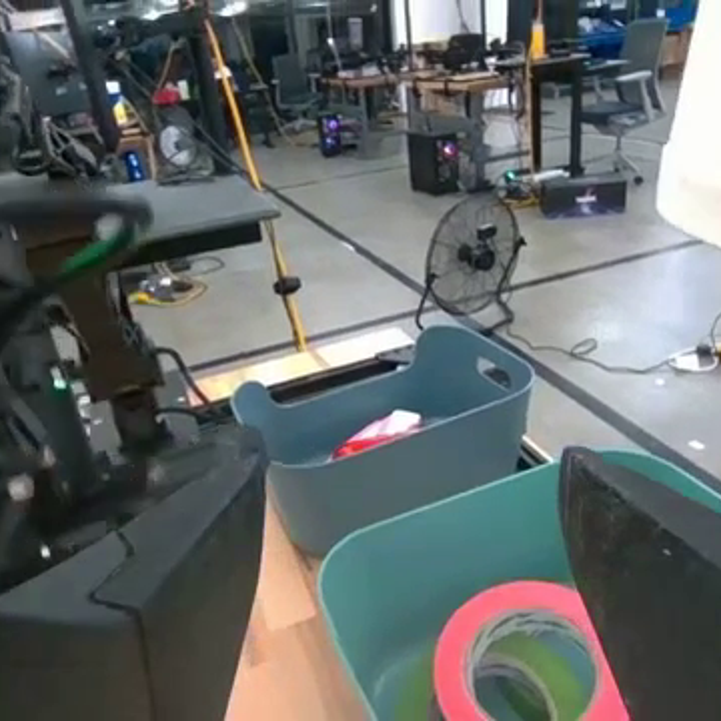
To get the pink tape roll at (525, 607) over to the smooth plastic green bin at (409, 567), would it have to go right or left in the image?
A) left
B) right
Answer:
A
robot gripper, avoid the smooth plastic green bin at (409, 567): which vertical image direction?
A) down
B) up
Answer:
B
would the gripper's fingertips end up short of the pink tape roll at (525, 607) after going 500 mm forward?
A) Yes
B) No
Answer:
B
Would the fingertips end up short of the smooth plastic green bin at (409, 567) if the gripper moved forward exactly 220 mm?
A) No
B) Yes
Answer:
B
